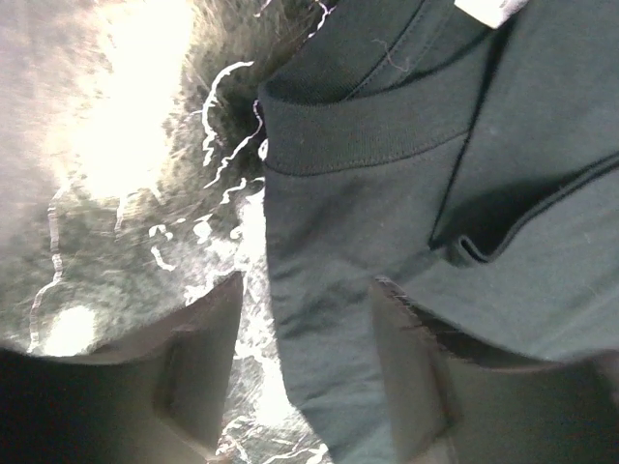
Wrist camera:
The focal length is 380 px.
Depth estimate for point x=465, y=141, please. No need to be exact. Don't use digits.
fifteen centimetres
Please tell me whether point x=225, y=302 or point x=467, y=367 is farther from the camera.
point x=225, y=302
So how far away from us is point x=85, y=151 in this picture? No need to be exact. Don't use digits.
thirteen centimetres
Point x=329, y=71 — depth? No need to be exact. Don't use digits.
thirteen centimetres
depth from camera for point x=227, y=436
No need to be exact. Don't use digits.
twenty-four centimetres
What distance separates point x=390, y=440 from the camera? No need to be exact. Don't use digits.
twenty-seven centimetres
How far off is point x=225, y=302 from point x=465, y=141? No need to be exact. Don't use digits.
eleven centimetres
